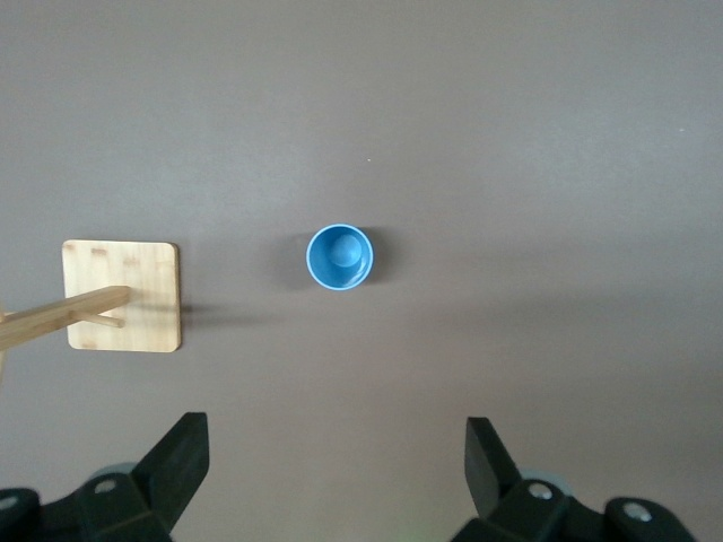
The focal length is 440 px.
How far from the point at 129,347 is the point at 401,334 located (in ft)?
1.305

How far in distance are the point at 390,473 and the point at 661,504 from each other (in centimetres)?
42.9

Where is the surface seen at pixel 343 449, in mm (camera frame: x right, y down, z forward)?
(-32, 267, 668)

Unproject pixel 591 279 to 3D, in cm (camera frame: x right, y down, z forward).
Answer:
(32.7, 0.5, 63.0)

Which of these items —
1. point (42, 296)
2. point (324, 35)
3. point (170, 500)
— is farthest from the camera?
point (42, 296)

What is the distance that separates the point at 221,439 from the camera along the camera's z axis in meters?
0.666

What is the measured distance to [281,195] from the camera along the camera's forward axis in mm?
614

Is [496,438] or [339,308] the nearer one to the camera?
[496,438]

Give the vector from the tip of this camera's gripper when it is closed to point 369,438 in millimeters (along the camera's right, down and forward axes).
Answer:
(18, 186, 501)

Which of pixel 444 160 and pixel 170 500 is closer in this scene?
pixel 170 500

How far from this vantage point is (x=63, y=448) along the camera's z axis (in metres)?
0.669

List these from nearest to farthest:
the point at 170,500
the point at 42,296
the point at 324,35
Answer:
the point at 170,500
the point at 324,35
the point at 42,296

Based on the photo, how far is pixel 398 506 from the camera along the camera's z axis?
26.84 inches

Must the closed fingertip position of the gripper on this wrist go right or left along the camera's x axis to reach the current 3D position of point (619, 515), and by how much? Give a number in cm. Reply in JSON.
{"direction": "right", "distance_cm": 6.7}

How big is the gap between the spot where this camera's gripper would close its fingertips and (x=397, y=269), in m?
0.473

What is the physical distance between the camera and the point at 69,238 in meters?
0.622

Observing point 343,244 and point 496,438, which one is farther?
point 343,244

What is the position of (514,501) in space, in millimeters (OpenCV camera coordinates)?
(36, 54, 104)

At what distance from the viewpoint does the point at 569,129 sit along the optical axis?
0.600 metres

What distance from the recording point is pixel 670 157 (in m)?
0.606

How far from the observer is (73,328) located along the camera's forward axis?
0.630 m

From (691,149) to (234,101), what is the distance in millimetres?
637

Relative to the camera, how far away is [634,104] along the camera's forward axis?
1.954 feet

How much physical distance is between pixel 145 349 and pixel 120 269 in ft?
0.397

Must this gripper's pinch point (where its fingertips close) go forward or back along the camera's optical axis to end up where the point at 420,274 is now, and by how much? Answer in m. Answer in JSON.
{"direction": "forward", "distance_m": 0.465}

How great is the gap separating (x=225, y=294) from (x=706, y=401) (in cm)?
73.8

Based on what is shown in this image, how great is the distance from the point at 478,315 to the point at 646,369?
0.886 ft
